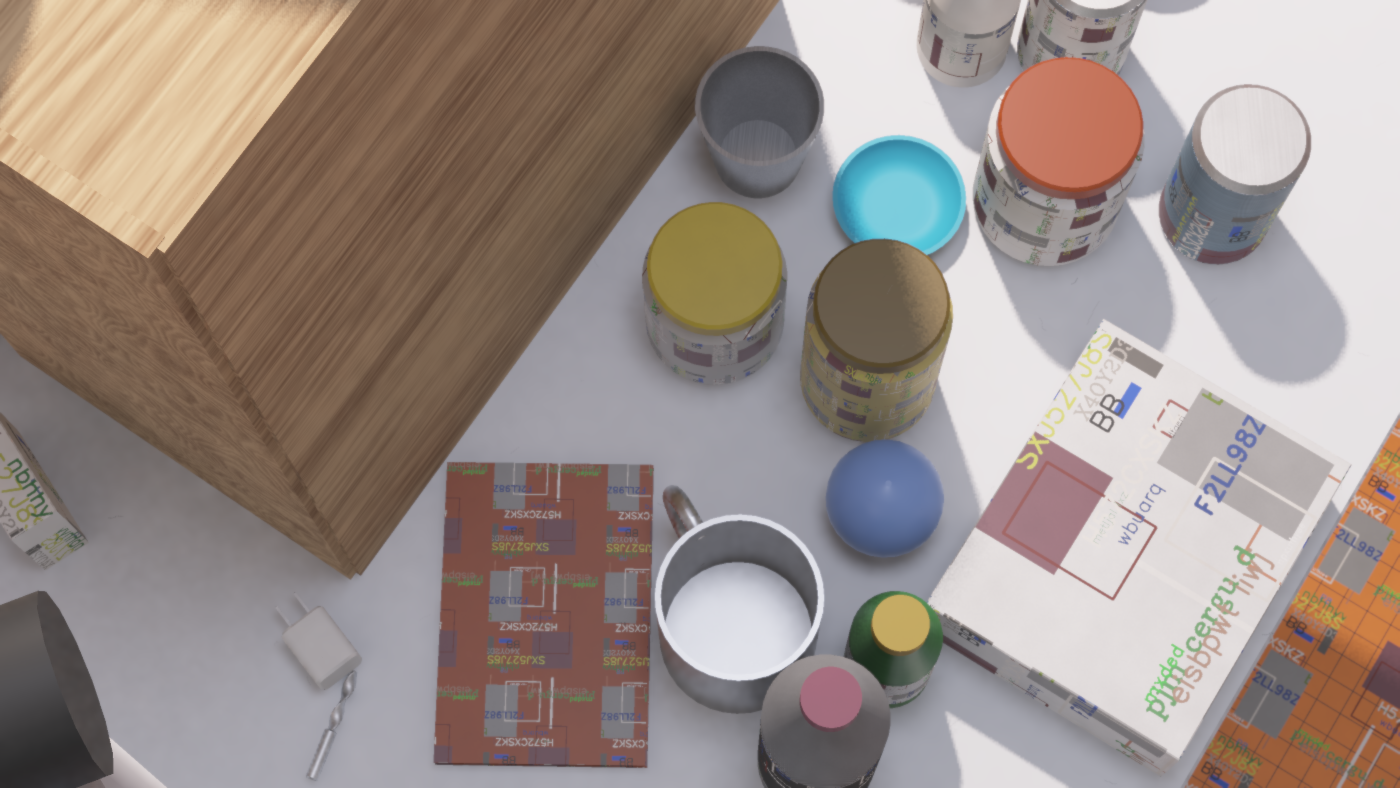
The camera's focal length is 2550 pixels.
How far is the can located at (1234,173) from me, looking through this camera?
1.40 m
How far is the jar located at (875,339) from me, looking through this camera?
1.35 m
How far is the surface at (328,644) from me, looking through this camera?
1.42 m
How far is the mug located at (734,605) from me, looking through this camera?
1.45 m
How far is the plug located at (320,646) from me, looking through this camera?
1.42 m
How far is the surface at (1351,36) from me, looking through this camera?
1.56 m
